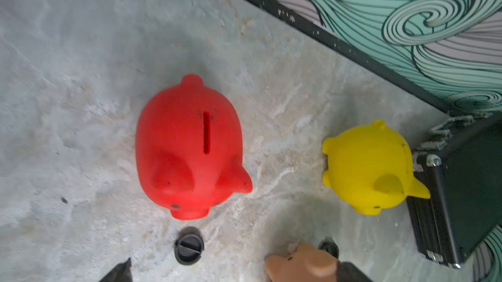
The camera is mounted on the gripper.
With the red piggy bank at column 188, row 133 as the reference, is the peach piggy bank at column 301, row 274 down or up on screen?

down

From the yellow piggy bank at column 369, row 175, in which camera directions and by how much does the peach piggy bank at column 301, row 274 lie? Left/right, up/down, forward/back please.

left: 0.093 metres, down: 0.105 metres, back: 0.023 metres

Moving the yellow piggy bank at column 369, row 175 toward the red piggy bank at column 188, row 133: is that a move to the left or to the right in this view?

left

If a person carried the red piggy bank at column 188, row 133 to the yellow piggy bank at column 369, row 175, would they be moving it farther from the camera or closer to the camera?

farther

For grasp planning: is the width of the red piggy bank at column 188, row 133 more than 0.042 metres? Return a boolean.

true

